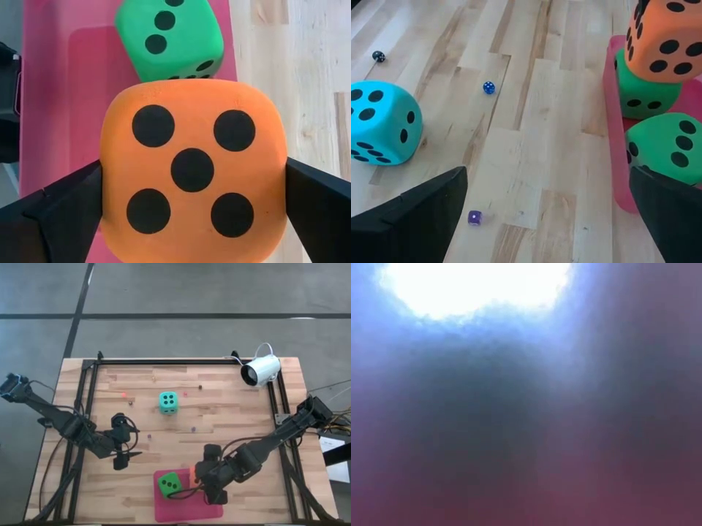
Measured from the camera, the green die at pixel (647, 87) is 0.294 m away.
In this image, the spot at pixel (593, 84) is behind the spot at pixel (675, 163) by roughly 0.165 m.
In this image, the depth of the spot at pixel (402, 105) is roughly 0.286 m.
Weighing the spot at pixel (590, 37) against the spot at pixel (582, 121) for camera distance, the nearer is the spot at pixel (582, 121).
